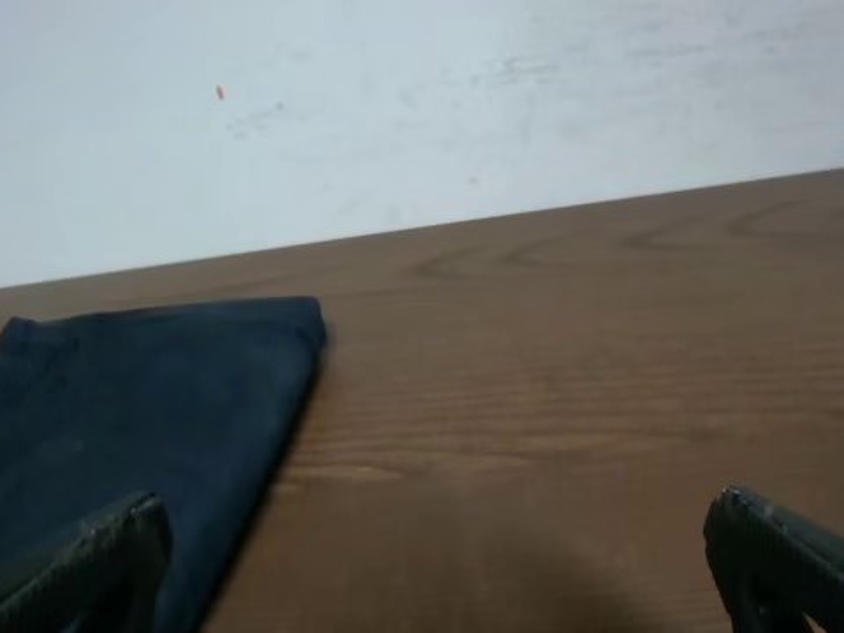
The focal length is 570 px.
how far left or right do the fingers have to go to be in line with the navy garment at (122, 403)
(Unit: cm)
left 19.8 centimeters
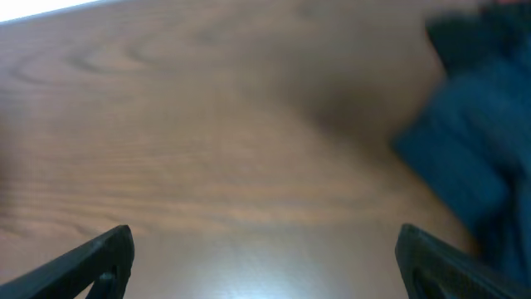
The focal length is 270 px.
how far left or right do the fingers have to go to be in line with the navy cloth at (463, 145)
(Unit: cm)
right 18.2 centimeters
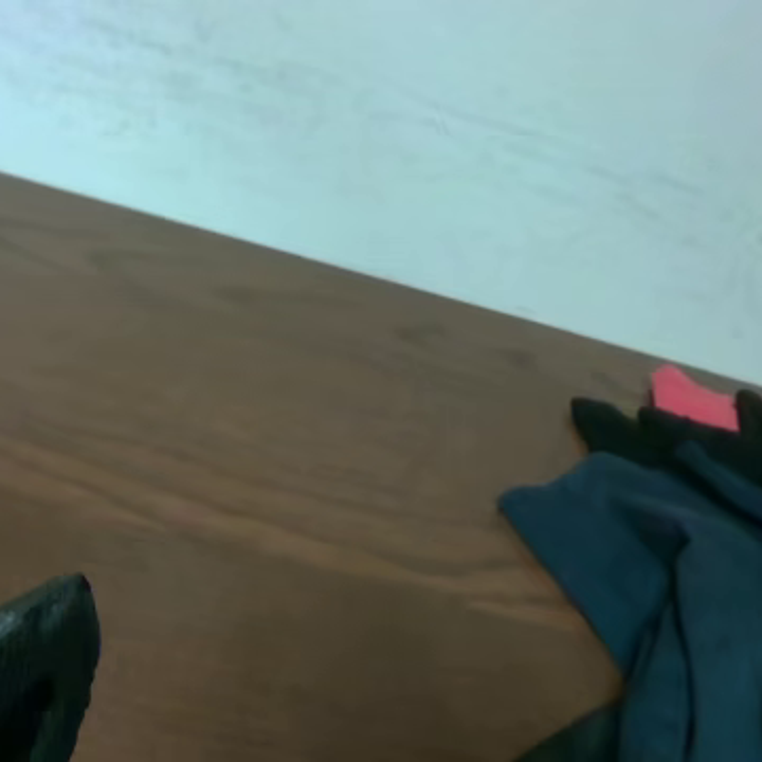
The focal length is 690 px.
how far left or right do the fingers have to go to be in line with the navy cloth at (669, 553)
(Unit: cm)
right 11.8 centimeters
